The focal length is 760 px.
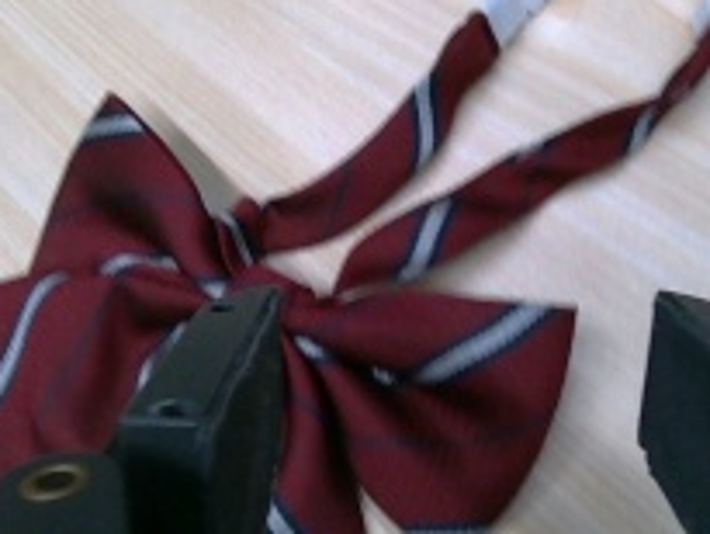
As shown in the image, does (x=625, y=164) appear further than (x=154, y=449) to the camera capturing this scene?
Yes

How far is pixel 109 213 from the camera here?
18.3cm

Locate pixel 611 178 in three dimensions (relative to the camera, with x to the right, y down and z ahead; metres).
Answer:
(0.060, -0.021, 0.173)

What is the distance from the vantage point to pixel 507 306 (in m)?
0.15

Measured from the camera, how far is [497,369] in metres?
0.15

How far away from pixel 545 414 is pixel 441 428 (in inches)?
0.84

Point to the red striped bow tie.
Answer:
(320, 403)

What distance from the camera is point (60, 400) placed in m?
0.17

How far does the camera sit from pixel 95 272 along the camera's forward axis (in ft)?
0.59

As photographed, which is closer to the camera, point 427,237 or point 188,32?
point 427,237

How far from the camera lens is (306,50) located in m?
0.20

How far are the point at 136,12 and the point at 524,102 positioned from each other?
0.373 feet

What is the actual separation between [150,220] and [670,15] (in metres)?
0.14

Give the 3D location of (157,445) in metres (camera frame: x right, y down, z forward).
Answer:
(-0.018, 0.016, 0.068)

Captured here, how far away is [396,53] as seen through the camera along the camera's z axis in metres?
0.20

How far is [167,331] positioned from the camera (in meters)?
0.18

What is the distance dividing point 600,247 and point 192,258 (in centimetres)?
9.2

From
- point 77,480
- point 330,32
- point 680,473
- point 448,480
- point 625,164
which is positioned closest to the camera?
point 77,480
